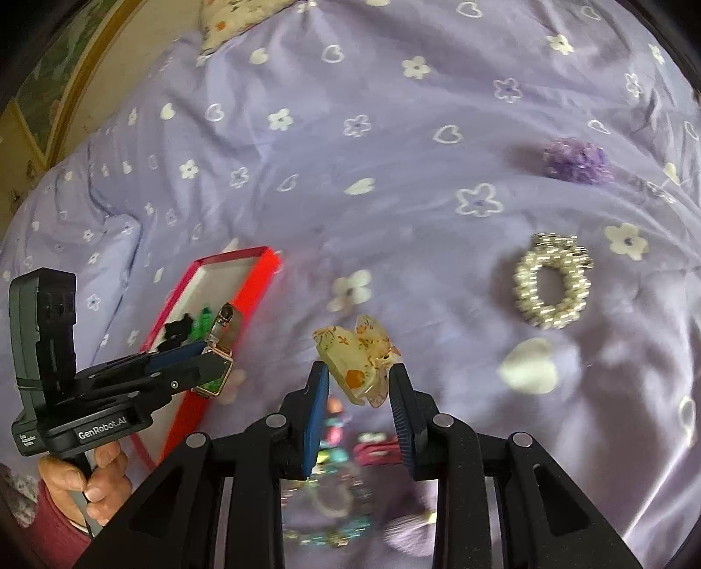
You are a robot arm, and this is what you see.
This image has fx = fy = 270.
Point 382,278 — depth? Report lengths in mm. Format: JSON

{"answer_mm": 216}

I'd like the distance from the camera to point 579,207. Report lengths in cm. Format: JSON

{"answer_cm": 16.6}

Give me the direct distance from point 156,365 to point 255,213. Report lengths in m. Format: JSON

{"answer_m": 0.313}

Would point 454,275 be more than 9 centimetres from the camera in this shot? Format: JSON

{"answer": true}

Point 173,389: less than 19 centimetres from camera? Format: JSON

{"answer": true}

